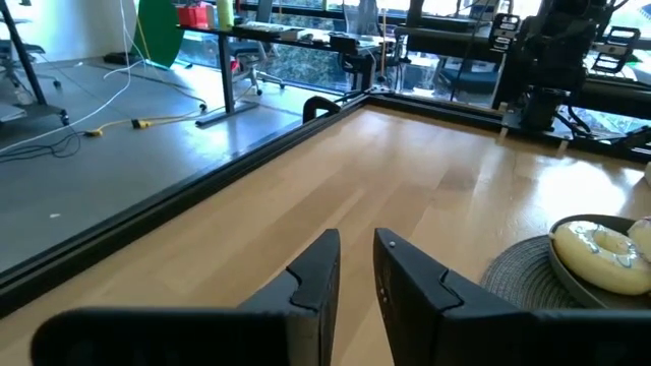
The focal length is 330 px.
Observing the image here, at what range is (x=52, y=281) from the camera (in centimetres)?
27.8

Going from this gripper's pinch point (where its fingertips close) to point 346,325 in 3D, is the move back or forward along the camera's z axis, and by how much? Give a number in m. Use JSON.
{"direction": "forward", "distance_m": 0.154}

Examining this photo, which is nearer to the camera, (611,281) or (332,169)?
(611,281)

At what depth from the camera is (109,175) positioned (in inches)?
80.30

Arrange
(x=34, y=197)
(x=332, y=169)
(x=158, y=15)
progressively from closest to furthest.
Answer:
(x=332, y=169)
(x=34, y=197)
(x=158, y=15)

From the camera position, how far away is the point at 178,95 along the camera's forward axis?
11.201 ft

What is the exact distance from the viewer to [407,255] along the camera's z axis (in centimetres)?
8.2

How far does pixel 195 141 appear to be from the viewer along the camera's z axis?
2.514 m

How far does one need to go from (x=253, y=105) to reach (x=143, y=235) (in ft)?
10.053

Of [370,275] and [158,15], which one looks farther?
[158,15]

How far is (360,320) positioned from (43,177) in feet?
8.007

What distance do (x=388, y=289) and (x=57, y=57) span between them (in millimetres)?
5191

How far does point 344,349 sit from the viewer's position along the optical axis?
0.246 metres

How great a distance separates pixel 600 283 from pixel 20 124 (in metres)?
3.576

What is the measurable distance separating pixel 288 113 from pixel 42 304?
9.873ft

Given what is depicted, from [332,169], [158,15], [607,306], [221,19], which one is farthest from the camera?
[158,15]

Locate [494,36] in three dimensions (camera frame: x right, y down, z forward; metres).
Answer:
(0.267, -0.242, 0.524)

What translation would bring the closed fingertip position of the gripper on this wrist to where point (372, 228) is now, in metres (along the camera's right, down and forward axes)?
(0.040, 0.028, 0.263)

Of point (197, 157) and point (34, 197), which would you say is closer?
point (34, 197)

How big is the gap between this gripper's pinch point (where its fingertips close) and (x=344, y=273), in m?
0.211

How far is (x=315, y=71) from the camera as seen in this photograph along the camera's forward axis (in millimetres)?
3410

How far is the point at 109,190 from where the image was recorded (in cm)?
189.9

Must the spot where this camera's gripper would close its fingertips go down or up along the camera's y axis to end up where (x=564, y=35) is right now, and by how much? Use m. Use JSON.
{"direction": "up", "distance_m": 0.227}

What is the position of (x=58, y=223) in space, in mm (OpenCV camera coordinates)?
(-1347, 183, 1625)

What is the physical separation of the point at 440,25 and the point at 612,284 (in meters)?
1.097

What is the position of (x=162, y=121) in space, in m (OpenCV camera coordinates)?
(-1.427, -0.559, 2.814)

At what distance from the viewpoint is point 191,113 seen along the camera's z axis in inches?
118.03
